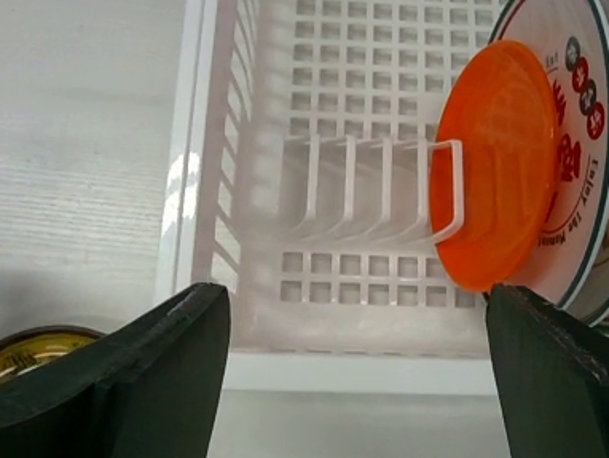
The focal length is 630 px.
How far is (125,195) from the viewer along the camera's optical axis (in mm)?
452

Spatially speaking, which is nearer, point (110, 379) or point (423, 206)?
point (110, 379)

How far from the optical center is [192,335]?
4.77 inches

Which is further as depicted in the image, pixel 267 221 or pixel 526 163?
pixel 267 221

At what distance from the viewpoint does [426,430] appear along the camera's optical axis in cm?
41.3

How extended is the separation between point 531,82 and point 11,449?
1.060ft

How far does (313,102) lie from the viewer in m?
0.458

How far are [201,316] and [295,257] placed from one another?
0.305 metres

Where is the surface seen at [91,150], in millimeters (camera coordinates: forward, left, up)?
(460, 151, 56)

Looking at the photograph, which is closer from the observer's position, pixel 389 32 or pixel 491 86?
pixel 491 86

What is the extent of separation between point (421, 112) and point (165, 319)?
370 millimetres

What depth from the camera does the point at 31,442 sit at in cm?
6.6

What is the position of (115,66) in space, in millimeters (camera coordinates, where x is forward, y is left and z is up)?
(476, 140, 121)

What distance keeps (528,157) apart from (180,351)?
26.8cm

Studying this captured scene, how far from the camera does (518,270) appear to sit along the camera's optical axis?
0.333m

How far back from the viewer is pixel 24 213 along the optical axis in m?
0.449

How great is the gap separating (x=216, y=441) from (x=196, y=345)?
0.311 meters

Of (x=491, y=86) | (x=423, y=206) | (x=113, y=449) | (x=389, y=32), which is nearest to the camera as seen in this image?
(x=113, y=449)

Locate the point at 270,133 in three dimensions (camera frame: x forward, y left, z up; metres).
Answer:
(0.406, 0.021, 0.062)

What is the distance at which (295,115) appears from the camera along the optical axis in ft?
1.496

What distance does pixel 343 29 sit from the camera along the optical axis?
18.57 inches

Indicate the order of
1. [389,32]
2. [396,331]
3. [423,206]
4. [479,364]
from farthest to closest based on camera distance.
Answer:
[389,32] > [396,331] > [423,206] > [479,364]

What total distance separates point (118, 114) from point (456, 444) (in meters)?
0.331
